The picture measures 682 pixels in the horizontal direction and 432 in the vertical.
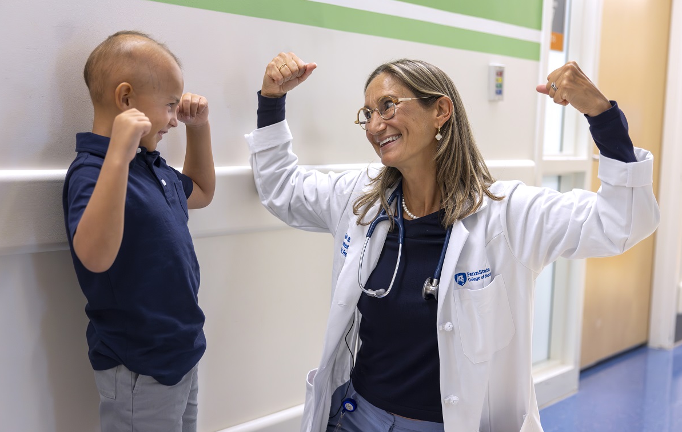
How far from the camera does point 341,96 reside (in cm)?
194

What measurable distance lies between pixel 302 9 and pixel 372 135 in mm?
549

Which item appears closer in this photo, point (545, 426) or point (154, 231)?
point (154, 231)

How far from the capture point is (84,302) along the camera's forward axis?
1.43 metres

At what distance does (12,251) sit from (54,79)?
1.39 feet

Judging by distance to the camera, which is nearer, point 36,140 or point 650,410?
point 36,140

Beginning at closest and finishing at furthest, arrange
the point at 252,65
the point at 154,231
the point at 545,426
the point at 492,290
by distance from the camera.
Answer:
1. the point at 154,231
2. the point at 492,290
3. the point at 252,65
4. the point at 545,426

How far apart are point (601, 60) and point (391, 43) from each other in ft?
4.90

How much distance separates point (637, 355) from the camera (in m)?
3.44

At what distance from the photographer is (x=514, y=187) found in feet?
4.97

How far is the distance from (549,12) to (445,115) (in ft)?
4.61

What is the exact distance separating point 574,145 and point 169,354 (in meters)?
2.44

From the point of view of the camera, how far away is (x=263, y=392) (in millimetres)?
1859

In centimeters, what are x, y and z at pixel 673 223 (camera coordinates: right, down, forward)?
(208, 5, 345)

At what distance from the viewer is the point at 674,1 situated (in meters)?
3.35

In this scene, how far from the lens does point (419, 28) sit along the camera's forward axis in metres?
2.12

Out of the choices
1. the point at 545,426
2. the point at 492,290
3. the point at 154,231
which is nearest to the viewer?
the point at 154,231

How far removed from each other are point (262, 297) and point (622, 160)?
1.13 meters

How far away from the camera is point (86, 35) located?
137cm

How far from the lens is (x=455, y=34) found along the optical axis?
2.24m

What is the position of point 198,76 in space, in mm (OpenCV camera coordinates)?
(-412, -401, 1594)

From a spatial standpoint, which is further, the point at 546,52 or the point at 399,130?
the point at 546,52

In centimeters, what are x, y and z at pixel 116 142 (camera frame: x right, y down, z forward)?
(-41, -13, 101)
